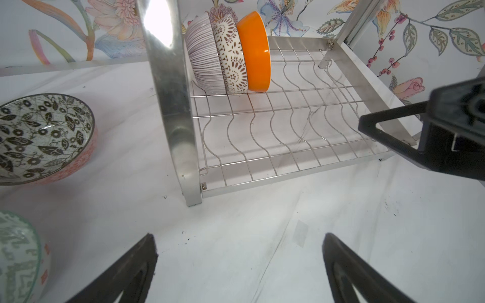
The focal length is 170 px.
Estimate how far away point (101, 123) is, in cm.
28.0
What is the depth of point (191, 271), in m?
0.21
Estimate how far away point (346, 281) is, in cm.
7.9
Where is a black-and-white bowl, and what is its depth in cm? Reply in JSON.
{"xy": [41, 136], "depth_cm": 23.6}
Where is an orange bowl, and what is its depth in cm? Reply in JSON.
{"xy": [254, 52], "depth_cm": 24.8}
